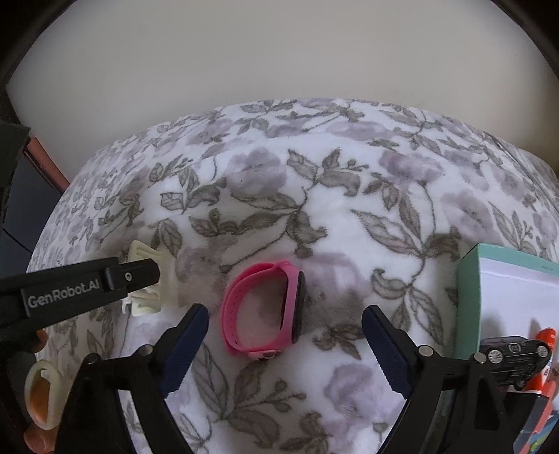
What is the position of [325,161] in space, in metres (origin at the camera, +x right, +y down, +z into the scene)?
(0.040, -0.081, 0.191)

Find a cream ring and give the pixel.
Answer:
(42, 395)

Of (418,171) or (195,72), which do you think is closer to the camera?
(418,171)

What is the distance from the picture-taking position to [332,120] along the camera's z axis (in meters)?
0.230

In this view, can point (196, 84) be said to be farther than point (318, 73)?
Yes

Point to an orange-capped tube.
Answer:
(545,337)

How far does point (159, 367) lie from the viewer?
0.200 feet

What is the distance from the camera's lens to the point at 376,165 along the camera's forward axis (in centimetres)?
17.9

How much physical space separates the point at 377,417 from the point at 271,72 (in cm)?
42.7

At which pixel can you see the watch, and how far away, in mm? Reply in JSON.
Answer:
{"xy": [266, 311], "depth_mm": 136}

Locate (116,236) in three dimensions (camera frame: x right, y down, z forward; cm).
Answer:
(-20.6, -1.2, 20.8)

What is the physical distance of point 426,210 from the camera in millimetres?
147

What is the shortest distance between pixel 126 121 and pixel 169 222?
1.582ft

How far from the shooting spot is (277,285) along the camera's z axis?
0.144m

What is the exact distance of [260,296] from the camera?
0.142m

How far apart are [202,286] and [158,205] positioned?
0.408ft

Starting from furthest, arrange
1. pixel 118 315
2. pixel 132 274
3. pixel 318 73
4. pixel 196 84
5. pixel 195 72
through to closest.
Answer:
pixel 196 84 → pixel 195 72 → pixel 318 73 → pixel 118 315 → pixel 132 274

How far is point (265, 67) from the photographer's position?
0.843 feet

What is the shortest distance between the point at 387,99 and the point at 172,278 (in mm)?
371

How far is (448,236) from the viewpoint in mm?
133

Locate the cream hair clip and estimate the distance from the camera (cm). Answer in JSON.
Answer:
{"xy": [145, 302], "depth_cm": 13.0}

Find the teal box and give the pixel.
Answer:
(470,297)

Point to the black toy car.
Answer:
(514,349)
